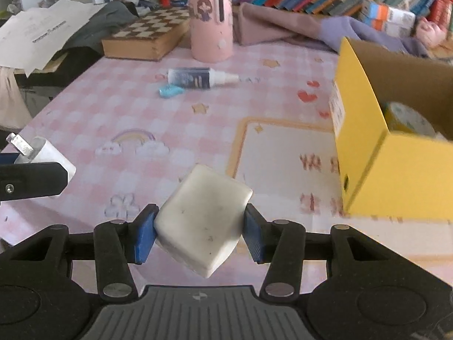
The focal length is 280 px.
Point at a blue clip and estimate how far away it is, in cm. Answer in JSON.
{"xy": [170, 91], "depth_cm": 44.9}
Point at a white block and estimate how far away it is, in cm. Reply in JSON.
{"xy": [203, 220], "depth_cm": 13.1}
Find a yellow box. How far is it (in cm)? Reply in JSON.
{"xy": [422, 171], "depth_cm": 19.2}
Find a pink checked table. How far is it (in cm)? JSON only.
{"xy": [118, 112], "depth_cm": 43.3}
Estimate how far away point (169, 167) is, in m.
0.34
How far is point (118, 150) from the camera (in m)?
0.36
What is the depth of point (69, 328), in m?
0.04
